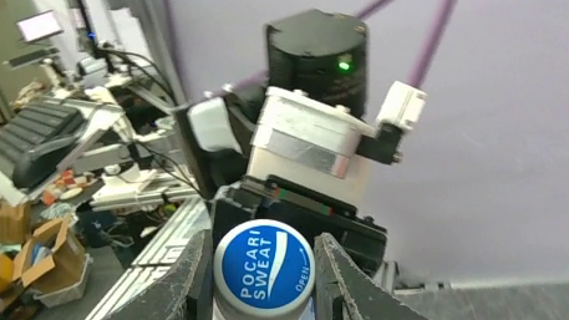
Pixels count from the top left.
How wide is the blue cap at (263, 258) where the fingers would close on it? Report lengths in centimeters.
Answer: I'd estimate 2.3 centimeters.
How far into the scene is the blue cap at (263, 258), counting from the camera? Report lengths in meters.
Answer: Depth: 0.131 meters.
